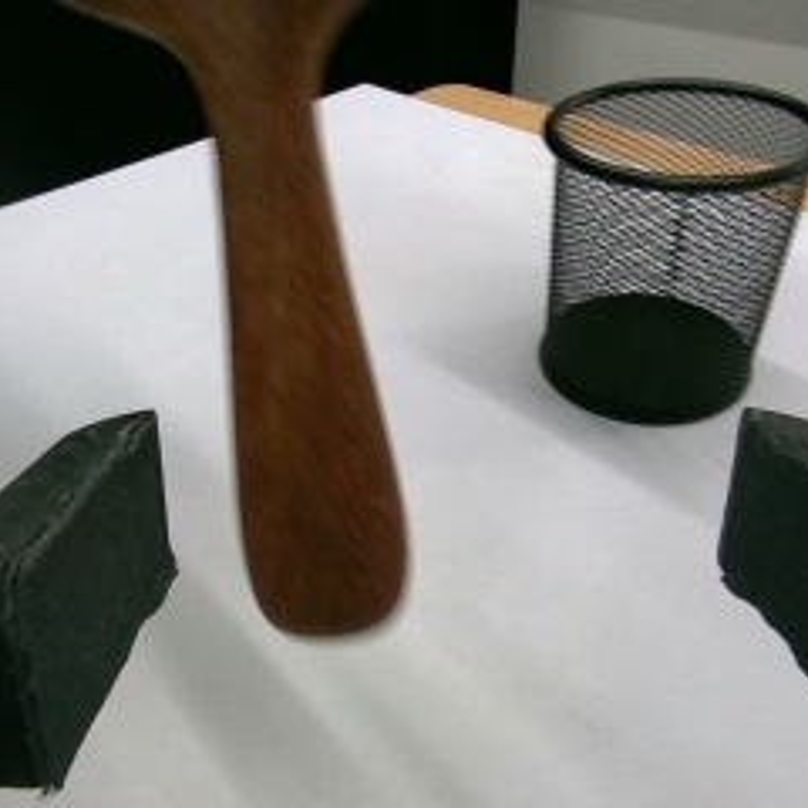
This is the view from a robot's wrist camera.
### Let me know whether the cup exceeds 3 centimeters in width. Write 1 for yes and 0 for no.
1

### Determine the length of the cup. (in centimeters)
Around 12.4 centimeters.

